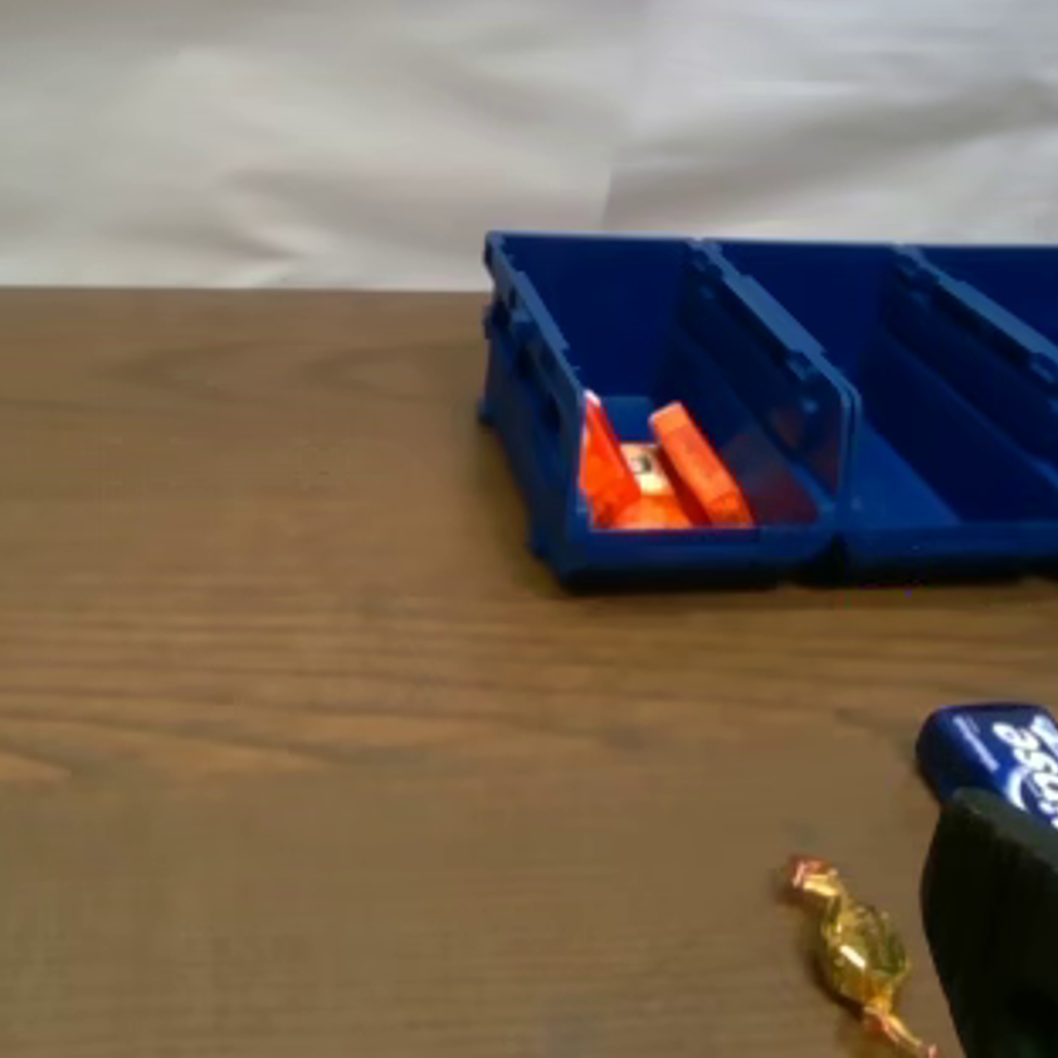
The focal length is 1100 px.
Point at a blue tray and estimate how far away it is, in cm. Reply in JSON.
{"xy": [981, 408], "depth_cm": 44.8}
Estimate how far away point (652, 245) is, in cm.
49.4
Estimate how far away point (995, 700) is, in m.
0.371
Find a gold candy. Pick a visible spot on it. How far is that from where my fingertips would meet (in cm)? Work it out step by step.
Where the fingertips would meet: at (376, 857), depth: about 9.6 cm
Gold candy: at (859, 954), depth: about 27.2 cm
Forward = object depth - fingertip depth = 27.2 - 9.6 = 17.6 cm
Right of the fingertips: about 12.1 cm
Down from the fingertips: about 9.0 cm
Total distance = sqrt(forward^2 + right^2 + down^2) = sqrt(17.6^2 + 12.1^2 + 9.0^2) = 23.2 cm
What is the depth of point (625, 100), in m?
0.585
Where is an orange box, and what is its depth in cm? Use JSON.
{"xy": [703, 476], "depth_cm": 42.0}
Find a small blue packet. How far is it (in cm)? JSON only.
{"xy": [995, 747], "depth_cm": 31.6}
